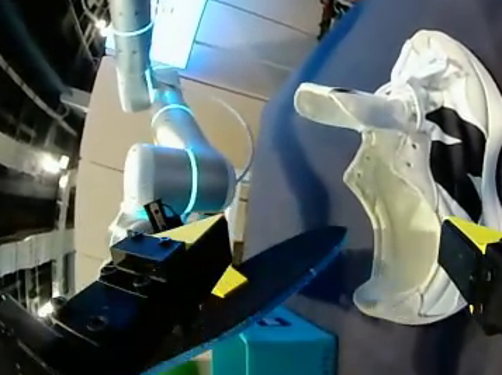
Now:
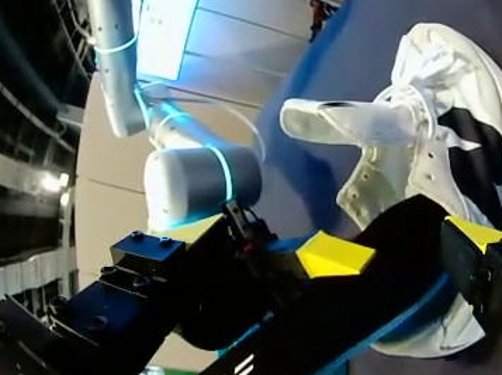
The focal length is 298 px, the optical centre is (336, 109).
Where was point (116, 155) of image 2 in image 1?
[119, 138]
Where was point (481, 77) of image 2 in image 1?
[471, 83]
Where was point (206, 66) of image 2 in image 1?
[214, 57]
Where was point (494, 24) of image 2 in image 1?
[488, 35]
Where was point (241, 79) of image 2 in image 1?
[248, 71]
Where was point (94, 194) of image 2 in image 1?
[96, 177]
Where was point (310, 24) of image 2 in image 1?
[319, 21]
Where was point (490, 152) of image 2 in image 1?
[469, 148]
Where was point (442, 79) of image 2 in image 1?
[435, 81]
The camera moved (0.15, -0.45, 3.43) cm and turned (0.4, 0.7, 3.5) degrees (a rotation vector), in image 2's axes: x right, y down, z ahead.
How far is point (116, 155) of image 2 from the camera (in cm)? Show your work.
Match in image 1: (119, 138)
Lens distortion: too large to triangulate
Depth: about 172.3 cm
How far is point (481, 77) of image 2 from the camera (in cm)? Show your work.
Match in image 1: (471, 83)
Lens distortion: too large to triangulate
Depth: about 21.2 cm
